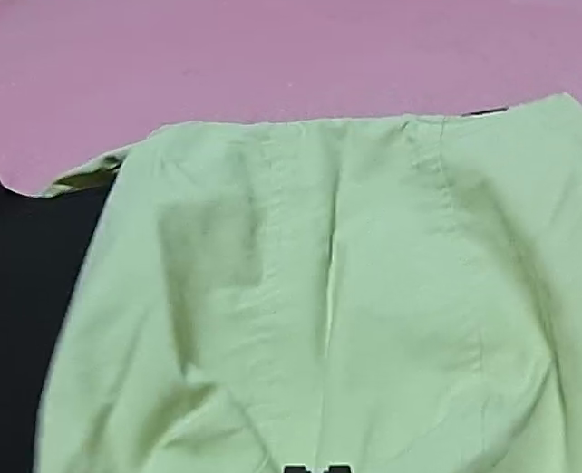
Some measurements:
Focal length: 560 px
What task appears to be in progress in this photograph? The robot or hand-held gripper appears to be handling a piece of cloth, possibly to arrange or fold it.
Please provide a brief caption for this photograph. Light green fabric on a pink surface
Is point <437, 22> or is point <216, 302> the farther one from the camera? Of point <437, 22> and point <216, 302>, the more distant from the viewpoint is point <437, 22>.
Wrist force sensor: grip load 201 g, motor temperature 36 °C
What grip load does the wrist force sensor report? The wrist force sensor reports a grip load of 201 g.
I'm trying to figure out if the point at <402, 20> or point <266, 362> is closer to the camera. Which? Measured from the camera, the closer of the point at <402, 20> and point <266, 362> is point <266, 362>.
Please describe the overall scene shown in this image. A piece of light green fabric with visible seams and creases fills most of the view. Behind it is a plain pink surface with a rounded corner, and a black area is visible at the left. Two small dark tips, probably belonging to the gripper, appear at the bottom edge.
